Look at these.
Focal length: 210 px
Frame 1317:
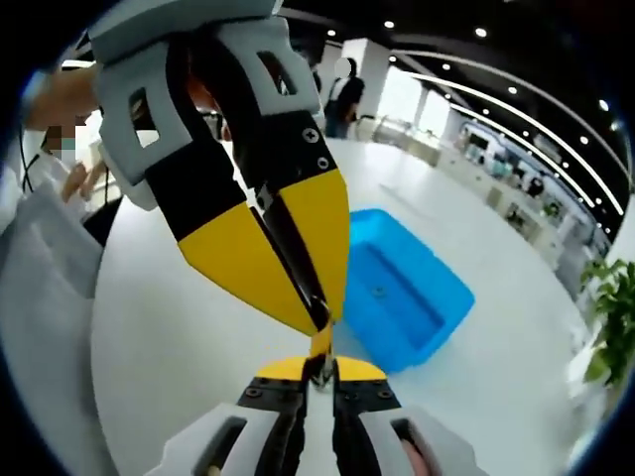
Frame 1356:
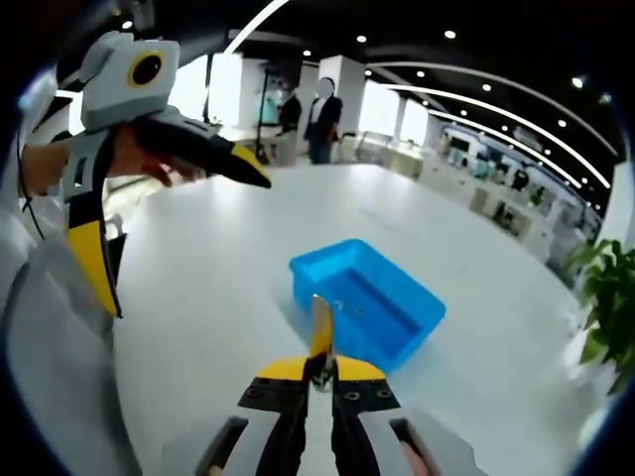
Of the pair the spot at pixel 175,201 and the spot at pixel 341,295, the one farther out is the spot at pixel 175,201.
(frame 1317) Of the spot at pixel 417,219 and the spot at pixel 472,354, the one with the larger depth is the spot at pixel 417,219.
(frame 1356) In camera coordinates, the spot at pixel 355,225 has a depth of 47.2 centimeters.
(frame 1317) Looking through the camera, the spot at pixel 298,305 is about 6.5 centimeters away.
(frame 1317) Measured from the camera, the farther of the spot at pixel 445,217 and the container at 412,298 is the spot at pixel 445,217.
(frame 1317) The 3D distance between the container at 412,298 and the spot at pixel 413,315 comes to 2.4 centimeters.
